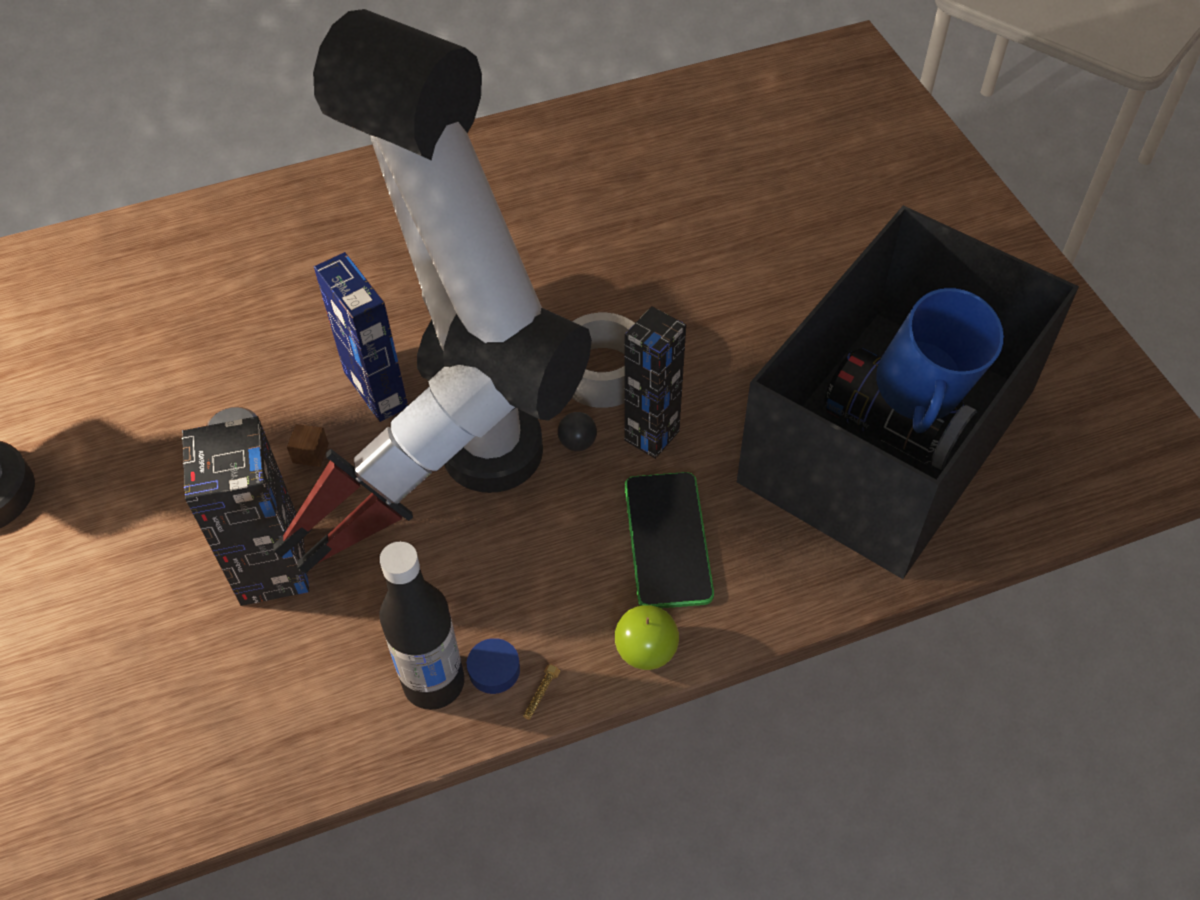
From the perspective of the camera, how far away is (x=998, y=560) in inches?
49.45

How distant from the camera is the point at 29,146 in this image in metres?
2.757

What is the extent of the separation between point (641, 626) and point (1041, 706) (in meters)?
1.057

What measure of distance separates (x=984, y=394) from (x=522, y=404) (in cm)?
63.1

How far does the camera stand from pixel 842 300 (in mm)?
1290

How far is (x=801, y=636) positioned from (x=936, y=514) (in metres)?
0.178

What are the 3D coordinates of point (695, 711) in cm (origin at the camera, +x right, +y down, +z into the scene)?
(15.1, 41.3, 195.0)

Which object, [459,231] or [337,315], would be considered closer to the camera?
[459,231]

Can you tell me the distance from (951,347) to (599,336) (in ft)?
1.277

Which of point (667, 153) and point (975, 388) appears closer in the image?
point (975, 388)

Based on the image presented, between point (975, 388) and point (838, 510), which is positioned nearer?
point (838, 510)

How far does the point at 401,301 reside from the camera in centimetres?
147.5

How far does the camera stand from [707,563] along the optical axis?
1.249 m

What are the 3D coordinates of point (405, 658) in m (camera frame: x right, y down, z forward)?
(-0.171, 0.183, 1.084)

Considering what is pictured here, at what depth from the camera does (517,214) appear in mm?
1559

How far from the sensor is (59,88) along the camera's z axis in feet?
9.429

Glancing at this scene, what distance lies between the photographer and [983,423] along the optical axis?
1.155m
